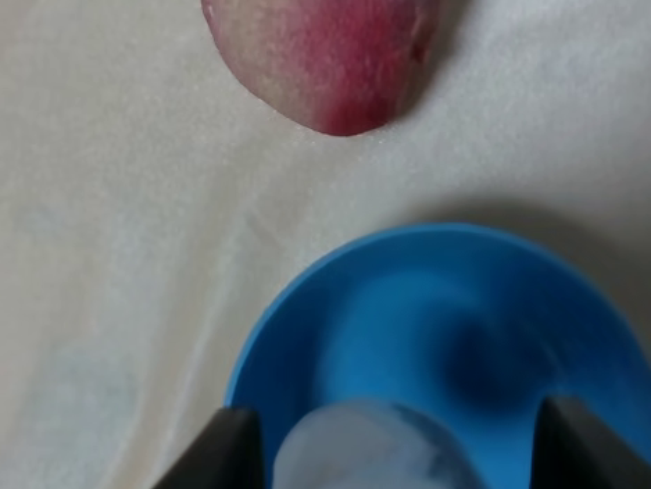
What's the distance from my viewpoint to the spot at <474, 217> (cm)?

26.5 cm

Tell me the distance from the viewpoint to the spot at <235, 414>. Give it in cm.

11.7 cm

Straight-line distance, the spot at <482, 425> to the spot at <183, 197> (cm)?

11.8 cm

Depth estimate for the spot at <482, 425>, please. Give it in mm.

256 mm

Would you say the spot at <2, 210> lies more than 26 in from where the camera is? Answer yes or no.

no

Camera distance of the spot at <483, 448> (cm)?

25.5 cm

